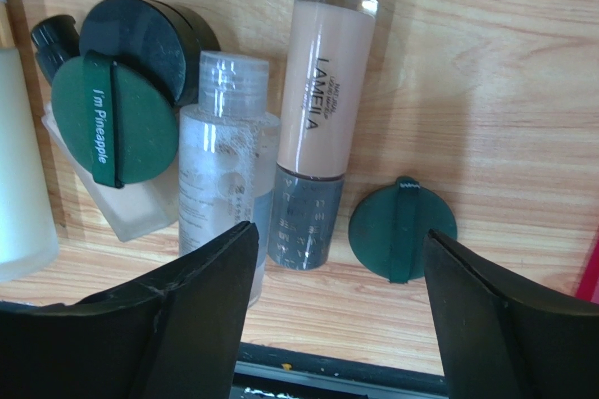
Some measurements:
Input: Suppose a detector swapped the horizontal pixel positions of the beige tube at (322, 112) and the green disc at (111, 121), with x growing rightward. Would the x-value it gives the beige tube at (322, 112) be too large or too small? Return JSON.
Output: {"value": "too small"}
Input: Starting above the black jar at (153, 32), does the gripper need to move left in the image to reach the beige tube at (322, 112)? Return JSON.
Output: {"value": "no"}
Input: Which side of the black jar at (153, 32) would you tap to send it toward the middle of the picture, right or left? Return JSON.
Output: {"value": "left"}
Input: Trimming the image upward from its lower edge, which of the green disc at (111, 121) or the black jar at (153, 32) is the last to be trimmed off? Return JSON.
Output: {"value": "the black jar"}
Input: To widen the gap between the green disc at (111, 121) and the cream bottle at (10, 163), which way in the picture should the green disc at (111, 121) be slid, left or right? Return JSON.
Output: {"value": "right"}
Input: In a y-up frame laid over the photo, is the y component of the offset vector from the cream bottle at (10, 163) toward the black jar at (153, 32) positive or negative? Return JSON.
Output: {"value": "positive"}
